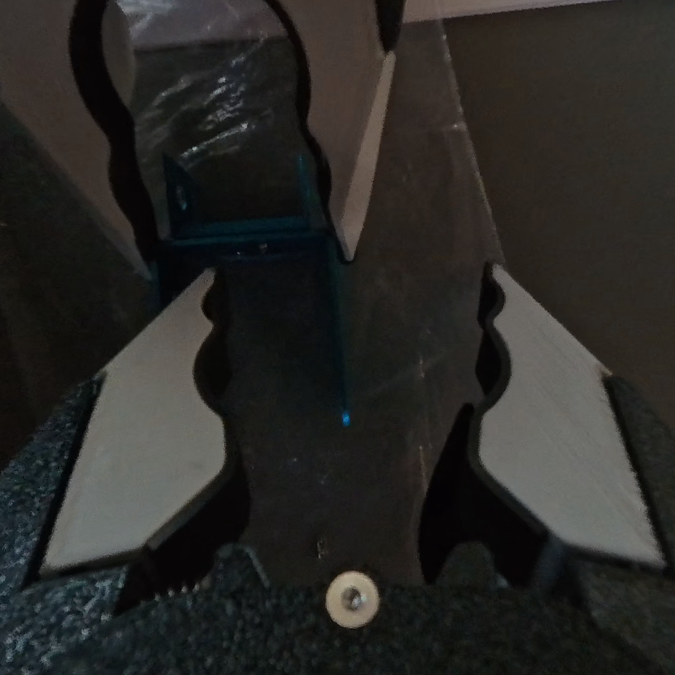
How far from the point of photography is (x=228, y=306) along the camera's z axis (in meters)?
0.16

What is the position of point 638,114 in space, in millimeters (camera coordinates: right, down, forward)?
(113, -84, 157)

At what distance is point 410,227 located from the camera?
0.16 m

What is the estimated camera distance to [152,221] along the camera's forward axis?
136mm

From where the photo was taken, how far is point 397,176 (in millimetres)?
159

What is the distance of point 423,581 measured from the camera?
17.0 centimetres

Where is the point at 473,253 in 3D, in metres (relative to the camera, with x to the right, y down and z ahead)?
(0.051, -0.032, 0.161)

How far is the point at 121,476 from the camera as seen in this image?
0.07 meters

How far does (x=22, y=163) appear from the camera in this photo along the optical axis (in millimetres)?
159

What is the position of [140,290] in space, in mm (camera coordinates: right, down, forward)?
(-69, -18, 161)

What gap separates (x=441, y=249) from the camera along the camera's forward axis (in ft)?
0.53

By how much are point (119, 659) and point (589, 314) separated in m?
0.17

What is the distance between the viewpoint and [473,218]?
160 millimetres
